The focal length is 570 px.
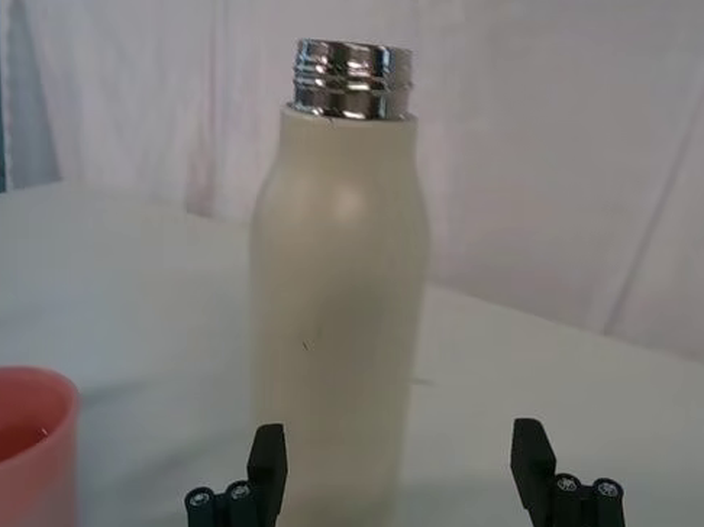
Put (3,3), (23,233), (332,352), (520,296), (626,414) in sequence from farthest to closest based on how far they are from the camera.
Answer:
(3,3)
(23,233)
(520,296)
(626,414)
(332,352)

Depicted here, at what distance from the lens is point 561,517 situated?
0.470 ft

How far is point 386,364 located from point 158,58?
68.0 cm

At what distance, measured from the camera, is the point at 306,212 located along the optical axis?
180 millimetres

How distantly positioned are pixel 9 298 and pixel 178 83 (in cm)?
37.4

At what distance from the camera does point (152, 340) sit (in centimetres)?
43.8

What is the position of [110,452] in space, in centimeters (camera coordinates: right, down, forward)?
(-13.4, 10.5, 32.3)

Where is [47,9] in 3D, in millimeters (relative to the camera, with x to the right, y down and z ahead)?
(-437, -365, 826)

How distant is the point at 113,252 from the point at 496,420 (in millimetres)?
420

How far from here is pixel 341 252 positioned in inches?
7.05

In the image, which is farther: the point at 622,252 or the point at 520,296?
the point at 520,296

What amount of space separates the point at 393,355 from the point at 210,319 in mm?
307

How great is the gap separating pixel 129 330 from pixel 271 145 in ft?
1.040

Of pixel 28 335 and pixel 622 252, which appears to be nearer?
pixel 28 335

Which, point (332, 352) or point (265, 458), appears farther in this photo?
point (332, 352)

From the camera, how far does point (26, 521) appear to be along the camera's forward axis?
21.4 centimetres

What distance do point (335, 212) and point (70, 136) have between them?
84.2 centimetres

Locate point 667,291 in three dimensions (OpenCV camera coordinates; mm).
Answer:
(283, 25, 499)

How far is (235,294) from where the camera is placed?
522mm

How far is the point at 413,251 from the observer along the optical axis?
188mm

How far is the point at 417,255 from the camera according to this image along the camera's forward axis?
0.190 m

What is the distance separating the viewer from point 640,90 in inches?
18.42

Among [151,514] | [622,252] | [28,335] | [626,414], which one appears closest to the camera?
[151,514]
